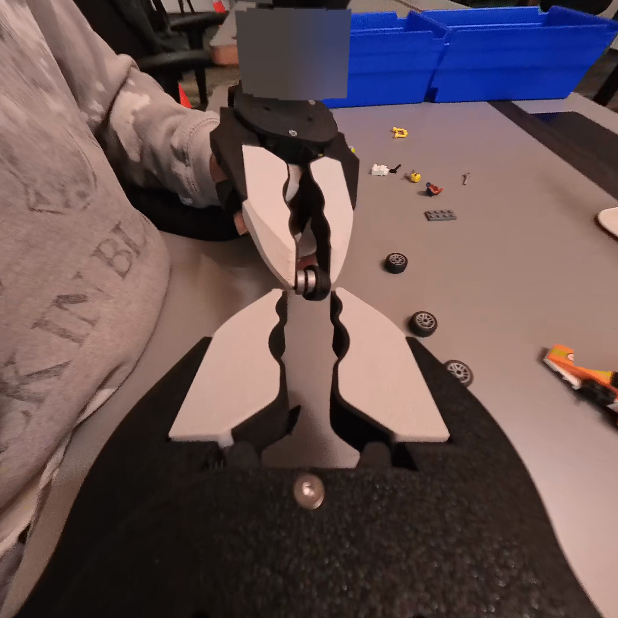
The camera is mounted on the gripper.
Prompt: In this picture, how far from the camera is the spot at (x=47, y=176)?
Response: The distance from the camera to the spot at (x=47, y=176) is 16.9 cm.

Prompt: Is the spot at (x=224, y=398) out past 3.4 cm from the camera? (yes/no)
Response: yes

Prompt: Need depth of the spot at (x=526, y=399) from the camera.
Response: Seen from the camera, the spot at (x=526, y=399) lies at a depth of 18.4 cm.

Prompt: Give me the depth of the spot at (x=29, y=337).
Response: The distance between the camera and the spot at (x=29, y=337) comes out to 15.1 cm.

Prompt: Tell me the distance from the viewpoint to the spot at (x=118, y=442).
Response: In this image, the depth of the spot at (x=118, y=442) is roughly 6.1 cm.

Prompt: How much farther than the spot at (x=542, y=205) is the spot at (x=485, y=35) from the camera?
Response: Seen from the camera, the spot at (x=485, y=35) lies further off than the spot at (x=542, y=205) by about 11.5 cm.

